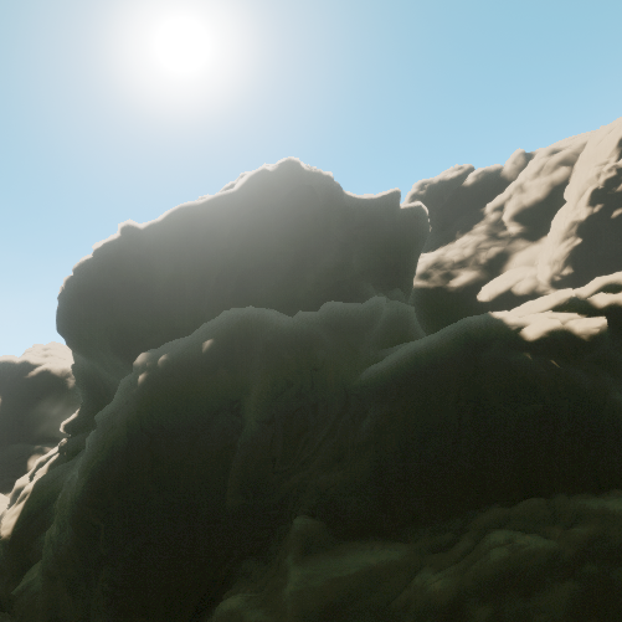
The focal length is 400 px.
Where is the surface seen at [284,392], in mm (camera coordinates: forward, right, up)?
(22610, -1529, -4635)

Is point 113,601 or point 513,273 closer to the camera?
point 113,601

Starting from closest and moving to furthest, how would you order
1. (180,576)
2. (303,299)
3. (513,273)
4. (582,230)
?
(180,576)
(303,299)
(582,230)
(513,273)

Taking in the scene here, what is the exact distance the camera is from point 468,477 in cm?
2045

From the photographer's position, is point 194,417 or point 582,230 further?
point 582,230

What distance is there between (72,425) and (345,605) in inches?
1945

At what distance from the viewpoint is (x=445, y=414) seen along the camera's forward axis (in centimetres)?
2227

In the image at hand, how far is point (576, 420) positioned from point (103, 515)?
24.2 meters

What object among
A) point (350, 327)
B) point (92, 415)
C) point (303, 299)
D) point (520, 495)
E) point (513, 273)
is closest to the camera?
point (520, 495)

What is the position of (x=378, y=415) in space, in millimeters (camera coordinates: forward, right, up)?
(22316, 3679, -5794)

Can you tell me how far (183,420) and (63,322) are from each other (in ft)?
110

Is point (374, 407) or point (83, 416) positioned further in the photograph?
point (83, 416)

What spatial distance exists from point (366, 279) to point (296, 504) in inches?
1271

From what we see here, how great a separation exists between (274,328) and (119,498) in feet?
40.6

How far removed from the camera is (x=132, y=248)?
151 ft

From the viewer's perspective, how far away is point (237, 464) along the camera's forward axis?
71.7 ft

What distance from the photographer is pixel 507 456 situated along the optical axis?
20.5 meters

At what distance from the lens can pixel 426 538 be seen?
1856 centimetres

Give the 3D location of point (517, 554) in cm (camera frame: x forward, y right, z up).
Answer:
(1499, 756, -896)

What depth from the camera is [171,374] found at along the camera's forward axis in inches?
886

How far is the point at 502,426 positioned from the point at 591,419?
3988 mm

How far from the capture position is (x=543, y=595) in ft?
44.3

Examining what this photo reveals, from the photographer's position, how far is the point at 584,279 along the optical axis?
65570 mm
